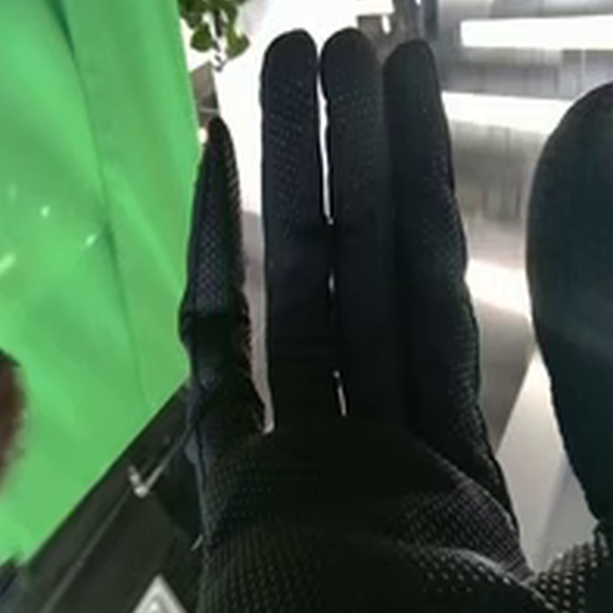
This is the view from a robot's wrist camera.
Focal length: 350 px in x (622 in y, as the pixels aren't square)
Q: Depth reading at the point at x=10, y=228? Use m. Tell me briefly.
A: Depth: 1.14 meters.
Q: Let me know whether the point at x=126, y=188 is farther from the camera than 0.5 meters.
A: Yep.
Q: Length of the straight line joining the point at x=104, y=178 and the point at x=178, y=250? Use m. Tell me briefly.
A: Looks like 0.31 meters.
Q: Check: the point at x=157, y=318 nearer than 3 meters to camera?
A: Yep.
Q: camera distance: the point at x=23, y=312 less than the point at x=178, y=250?
A: Yep.
Q: Estimate how far from the lens the point at x=104, y=178 is. Use m. Answer in a sentence.
A: The camera is 1.28 meters from the point at x=104, y=178.
